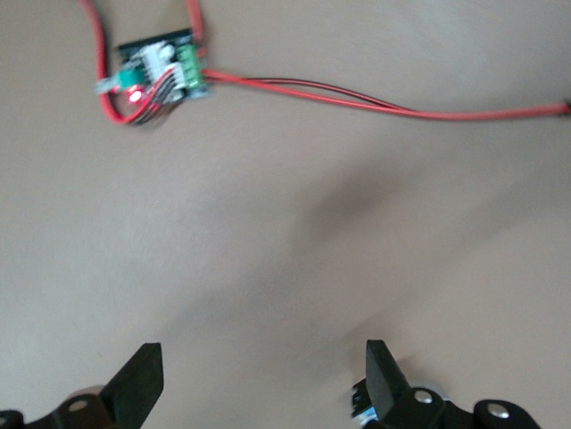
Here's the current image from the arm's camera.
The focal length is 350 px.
Along the gripper's forward direction, how far do the fingertips have left to the small circuit board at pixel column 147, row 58? Reply in plain English.

1.4 inches along the approach axis.

Shift needed to aim at the small circuit board, excluding any forward motion? Reply in plain English.

Just 2.6 inches to the left and 5.8 inches up.

